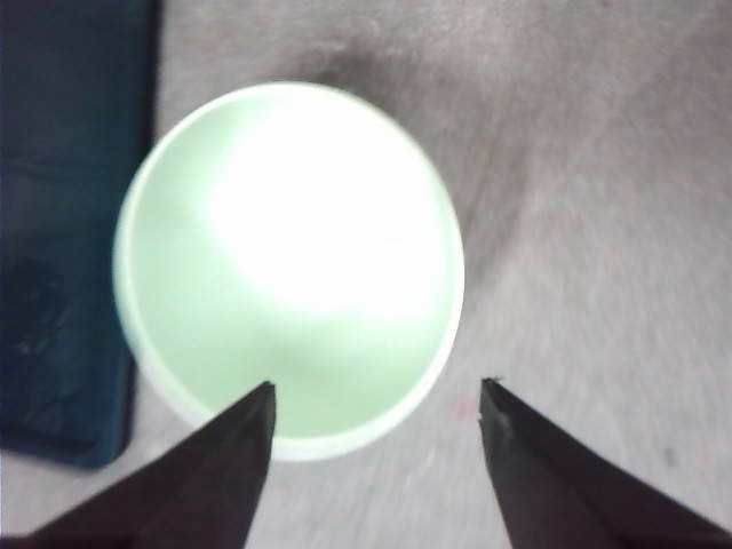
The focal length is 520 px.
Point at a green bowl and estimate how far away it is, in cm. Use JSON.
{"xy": [288, 248], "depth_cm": 25.3}
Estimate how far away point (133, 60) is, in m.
0.248
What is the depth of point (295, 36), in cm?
23.7
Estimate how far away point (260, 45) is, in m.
0.241
